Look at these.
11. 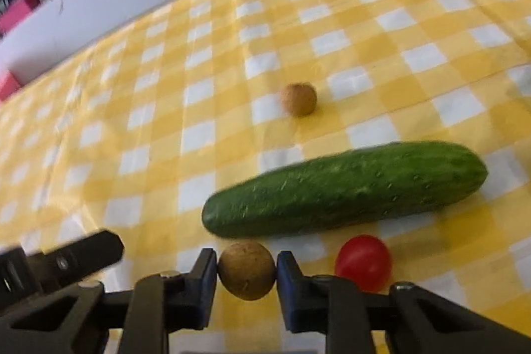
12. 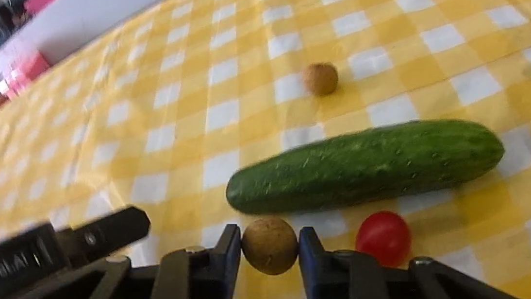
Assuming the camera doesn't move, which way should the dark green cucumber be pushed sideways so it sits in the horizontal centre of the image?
Left
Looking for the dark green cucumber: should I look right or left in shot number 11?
Right
